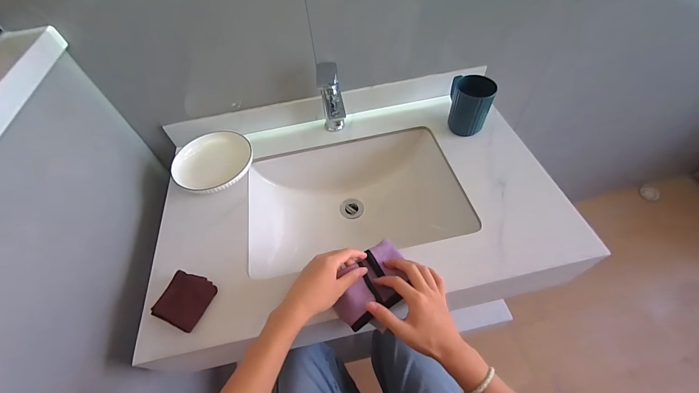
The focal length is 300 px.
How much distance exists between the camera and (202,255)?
1.791 feet

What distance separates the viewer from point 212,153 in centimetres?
66.4

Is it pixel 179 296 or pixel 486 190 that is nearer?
pixel 179 296

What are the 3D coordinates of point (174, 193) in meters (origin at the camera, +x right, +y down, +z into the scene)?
(-0.386, -0.008, 0.653)

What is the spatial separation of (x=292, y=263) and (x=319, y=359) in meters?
0.286

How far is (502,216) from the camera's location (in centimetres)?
55.3

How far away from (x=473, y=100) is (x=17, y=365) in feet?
2.757

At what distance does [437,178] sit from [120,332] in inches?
27.44

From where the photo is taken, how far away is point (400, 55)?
0.718 metres

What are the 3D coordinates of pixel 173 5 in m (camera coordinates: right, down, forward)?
(-0.385, -0.417, 0.647)

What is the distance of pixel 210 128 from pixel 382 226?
19.21 inches

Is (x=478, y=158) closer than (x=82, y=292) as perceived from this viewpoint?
No

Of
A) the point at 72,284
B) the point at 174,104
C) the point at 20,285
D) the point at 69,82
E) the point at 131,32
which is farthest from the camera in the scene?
the point at 174,104

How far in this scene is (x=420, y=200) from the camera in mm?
697

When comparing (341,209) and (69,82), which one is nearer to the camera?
(69,82)

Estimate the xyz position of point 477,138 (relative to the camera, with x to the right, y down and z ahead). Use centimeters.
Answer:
(29.5, -13.4, 68.2)

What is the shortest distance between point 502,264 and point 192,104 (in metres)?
0.791

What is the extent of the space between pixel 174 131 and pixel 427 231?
2.089ft

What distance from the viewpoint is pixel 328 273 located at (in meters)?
0.447

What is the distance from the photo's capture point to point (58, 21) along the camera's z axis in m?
0.513

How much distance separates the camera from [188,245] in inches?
22.17

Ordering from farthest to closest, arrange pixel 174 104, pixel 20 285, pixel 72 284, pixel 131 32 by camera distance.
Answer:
pixel 174 104, pixel 131 32, pixel 72 284, pixel 20 285

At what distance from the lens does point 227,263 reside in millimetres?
545
